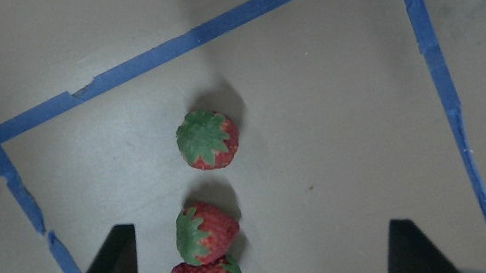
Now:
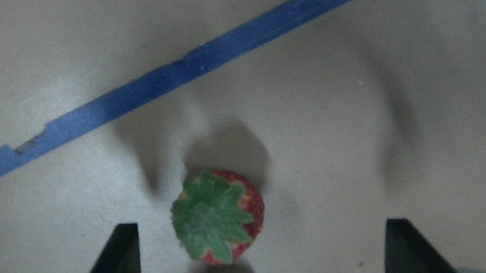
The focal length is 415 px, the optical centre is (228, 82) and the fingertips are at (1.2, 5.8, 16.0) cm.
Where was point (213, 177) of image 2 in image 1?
[203, 111]
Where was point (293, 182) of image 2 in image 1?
[261, 124]
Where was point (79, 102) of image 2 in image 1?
[116, 62]
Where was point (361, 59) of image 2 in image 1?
[306, 37]
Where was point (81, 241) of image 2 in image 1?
[113, 162]
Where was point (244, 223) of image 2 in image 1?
[224, 139]
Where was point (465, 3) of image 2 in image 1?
[376, 1]
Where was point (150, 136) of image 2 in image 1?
[163, 88]
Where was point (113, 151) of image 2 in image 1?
[139, 97]
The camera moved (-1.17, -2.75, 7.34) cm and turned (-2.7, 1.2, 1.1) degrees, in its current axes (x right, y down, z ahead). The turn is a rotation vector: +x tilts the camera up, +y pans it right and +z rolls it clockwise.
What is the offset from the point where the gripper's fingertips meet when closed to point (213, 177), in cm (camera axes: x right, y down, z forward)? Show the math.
Match in image 1: (203, 111)
Lens distortion: small
With the camera's turn undone = (203, 111) rotated by (2.7, -1.2, -1.1) degrees = (195, 92)
Parallax in y = 92 - 177 = -85 px
Pixels from centre = 92 - 82 = 10 px
Depth = (focal length * move down - pixels from centre * move ahead) / parallax = (415 * (-2.75) - 10 * 7.34) / (-85) = (-1141.25 - 73.4) / (-85) = -1214.65 / (-85) = 14.3 cm
Right of the camera = (x - centre x) * depth / focal length = (213 - 228) * 14.3 / 415 = -0.5 cm
Down from the camera = (y - centre y) * depth / focal length = (177 - 82) * 14.3 / 415 = 3.3 cm
Offset = (right, down, depth) - fingertips = (-0.5, 3.3, 14.3) - (1.2, 5.8, 16.0) = (-1.7, -2.5, -1.7) cm
Would closing now pinch that exact spot? no
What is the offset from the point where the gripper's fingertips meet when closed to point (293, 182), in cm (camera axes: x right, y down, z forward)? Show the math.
Match in image 1: (261, 124)
Lens distortion: small
With the camera's turn undone = (261, 124) rotated by (2.7, -1.2, -1.1) degrees = (253, 104)
Parallax in y = 104 - 182 = -78 px
Pixels from centre = 104 - 82 = 22 px
Depth = (focal length * move down - pixels from centre * move ahead) / parallax = (415 * (-2.75) - 22 * 7.34) / (-78) = (-1141.25 - 161.48) / (-78) = -1302.73 / (-78) = 16.7 cm
Right of the camera = (x - centre x) * depth / focal length = (293 - 228) * 16.7 / 415 = 2.6 cm
Down from the camera = (y - centre y) * depth / focal length = (182 - 82) * 16.7 / 415 = 4.0 cm
Offset = (right, down, depth) - fingertips = (2.6, 4.0, 16.7) - (1.2, 5.8, 16.0) = (1.4, -1.8, 0.7) cm
Would closing now pinch that exact spot? maybe
